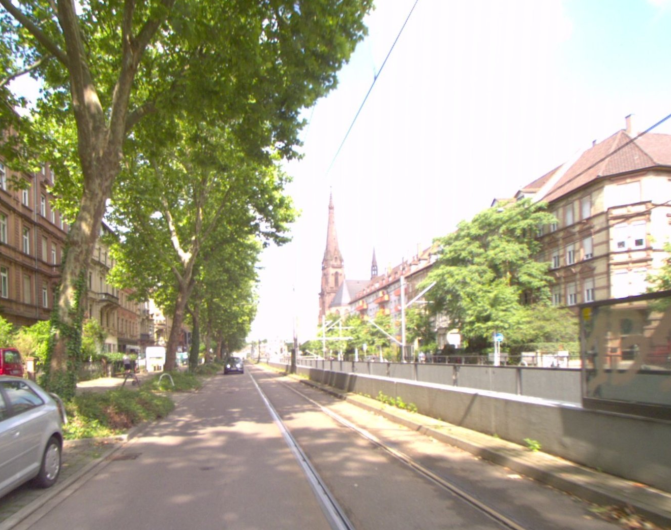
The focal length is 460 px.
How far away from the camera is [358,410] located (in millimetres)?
12896

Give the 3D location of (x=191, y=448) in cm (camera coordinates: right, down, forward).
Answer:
(-265, 332, 776)

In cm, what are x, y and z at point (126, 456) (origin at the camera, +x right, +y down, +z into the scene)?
(-367, 330, 720)

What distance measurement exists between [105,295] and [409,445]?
48.6 meters

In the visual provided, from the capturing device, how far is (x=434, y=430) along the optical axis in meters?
8.79

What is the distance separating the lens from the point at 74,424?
7712 millimetres

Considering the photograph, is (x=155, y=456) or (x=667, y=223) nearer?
(x=155, y=456)

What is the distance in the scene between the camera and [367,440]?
856 centimetres

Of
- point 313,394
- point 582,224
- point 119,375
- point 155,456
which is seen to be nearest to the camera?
point 155,456

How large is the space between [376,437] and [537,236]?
48.8 meters

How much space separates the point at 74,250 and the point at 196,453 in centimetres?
470

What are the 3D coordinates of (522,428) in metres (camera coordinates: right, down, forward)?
(2.51, 2.26, 6.56)

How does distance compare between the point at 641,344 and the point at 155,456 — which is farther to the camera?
the point at 155,456

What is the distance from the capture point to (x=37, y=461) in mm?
4494

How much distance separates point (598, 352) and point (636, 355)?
0.56m

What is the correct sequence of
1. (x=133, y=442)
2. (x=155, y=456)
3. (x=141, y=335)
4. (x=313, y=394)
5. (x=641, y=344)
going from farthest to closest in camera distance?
(x=141, y=335)
(x=313, y=394)
(x=133, y=442)
(x=155, y=456)
(x=641, y=344)

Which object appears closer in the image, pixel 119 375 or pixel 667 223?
pixel 119 375

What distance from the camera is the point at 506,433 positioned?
6998 mm

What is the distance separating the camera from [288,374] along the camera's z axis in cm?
3333

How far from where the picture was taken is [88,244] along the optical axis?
8885 mm

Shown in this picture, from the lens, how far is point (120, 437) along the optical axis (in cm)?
838

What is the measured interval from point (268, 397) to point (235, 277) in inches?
943

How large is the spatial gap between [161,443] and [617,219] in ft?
143
